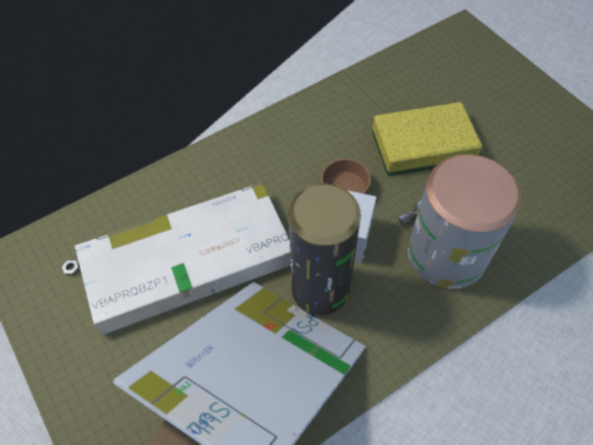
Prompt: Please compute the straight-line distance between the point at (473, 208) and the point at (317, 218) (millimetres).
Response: 126

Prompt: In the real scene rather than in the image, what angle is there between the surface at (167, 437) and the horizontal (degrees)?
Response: 0

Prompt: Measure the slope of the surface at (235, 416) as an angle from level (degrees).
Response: 37

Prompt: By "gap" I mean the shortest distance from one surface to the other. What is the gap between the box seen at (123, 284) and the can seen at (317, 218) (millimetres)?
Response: 9

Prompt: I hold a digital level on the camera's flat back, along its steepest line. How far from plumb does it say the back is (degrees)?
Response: 58

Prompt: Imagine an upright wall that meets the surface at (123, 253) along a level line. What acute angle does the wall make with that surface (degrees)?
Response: 90

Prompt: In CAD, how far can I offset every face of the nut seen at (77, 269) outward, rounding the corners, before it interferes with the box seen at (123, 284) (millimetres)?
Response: 5

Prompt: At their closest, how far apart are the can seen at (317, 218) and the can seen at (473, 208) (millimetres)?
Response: 62

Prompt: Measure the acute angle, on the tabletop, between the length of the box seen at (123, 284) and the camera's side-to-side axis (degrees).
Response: 22

